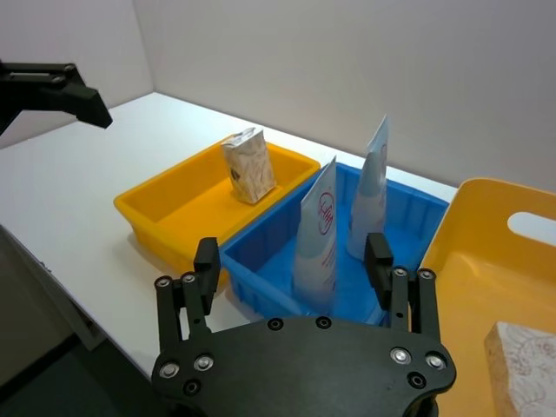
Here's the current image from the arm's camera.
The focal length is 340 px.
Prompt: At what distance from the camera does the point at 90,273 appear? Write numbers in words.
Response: Seventeen inches

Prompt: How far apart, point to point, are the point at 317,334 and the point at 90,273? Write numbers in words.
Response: Seventeen inches

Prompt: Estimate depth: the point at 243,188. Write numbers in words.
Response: Twenty inches

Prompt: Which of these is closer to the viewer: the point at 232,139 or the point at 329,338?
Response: The point at 329,338

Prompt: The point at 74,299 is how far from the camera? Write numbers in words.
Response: Sixteen inches

